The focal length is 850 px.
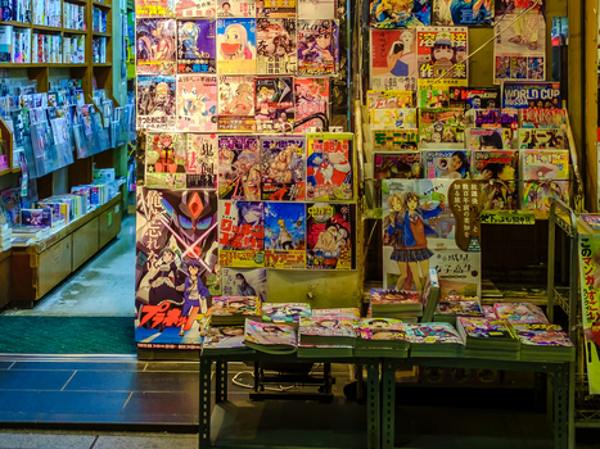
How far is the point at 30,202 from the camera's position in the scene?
7058mm

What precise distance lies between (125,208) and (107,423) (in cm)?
663

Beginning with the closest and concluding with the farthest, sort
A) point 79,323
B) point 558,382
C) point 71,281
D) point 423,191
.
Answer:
point 558,382
point 423,191
point 79,323
point 71,281

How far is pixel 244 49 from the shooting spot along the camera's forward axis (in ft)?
15.0

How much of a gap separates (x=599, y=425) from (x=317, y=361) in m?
1.20

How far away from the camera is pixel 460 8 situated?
4.53 m

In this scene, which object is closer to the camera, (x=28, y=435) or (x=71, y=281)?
(x=28, y=435)

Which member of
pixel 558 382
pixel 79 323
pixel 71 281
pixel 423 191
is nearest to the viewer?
pixel 558 382

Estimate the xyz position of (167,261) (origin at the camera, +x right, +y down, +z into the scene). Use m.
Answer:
(-0.74, 0.20, 4.74)

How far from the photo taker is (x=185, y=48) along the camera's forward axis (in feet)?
15.1

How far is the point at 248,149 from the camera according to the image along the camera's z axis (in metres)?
4.48

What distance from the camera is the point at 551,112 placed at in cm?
437

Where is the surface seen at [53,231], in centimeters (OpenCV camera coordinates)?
(-192, 6, 657)

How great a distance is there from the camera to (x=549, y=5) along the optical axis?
4481 millimetres

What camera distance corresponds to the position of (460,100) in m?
4.51

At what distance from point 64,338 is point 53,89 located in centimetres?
333

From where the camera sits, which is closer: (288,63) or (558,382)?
(558,382)

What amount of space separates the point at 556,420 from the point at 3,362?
119 inches

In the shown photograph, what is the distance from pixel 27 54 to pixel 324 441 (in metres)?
4.71

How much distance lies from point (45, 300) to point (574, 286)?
4.17 m

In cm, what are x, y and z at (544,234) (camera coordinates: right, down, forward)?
(134, 5, 472)

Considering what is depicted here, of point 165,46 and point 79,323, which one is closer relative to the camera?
point 165,46

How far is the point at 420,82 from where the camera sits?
4535 mm
